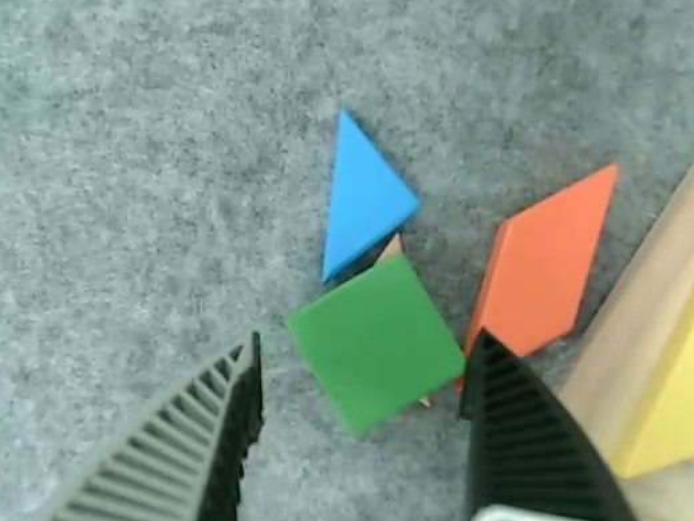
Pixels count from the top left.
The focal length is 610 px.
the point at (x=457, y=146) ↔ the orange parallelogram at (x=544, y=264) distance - 0.037 m.
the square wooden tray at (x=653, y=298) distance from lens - 0.161 m.
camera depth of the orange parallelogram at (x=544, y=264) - 0.153 m.
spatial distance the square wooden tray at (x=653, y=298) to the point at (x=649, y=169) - 0.034 m.
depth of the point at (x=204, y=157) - 0.153 m.
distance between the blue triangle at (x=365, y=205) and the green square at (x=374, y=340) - 0.033 m.
